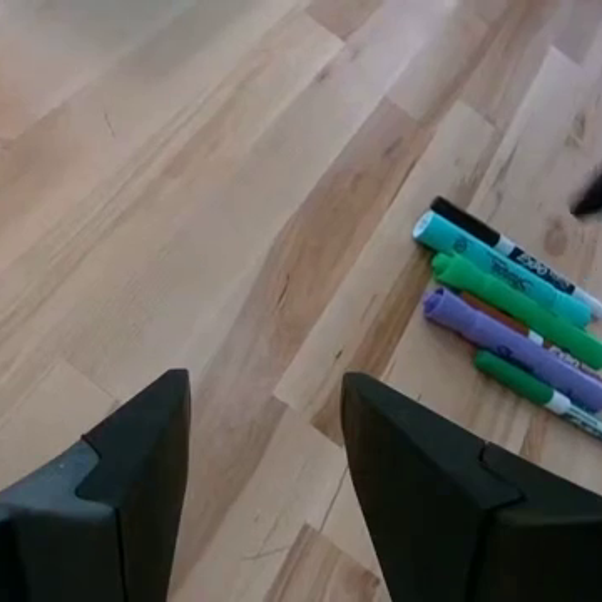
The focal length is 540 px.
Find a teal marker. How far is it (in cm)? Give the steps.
Pixel: (435, 233)
Opposite edges: (419, 223), (591, 315)
Span in pixels = sqrt((591 - 419)^2 + (315 - 223)^2) = 195 px
Real span: about 12.2 cm
Distance = focal length * real span / span in pixels = 540 * 12.2 / 195 = 33.8 cm
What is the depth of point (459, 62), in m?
0.414
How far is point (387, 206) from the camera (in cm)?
33.3
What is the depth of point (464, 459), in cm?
7.1
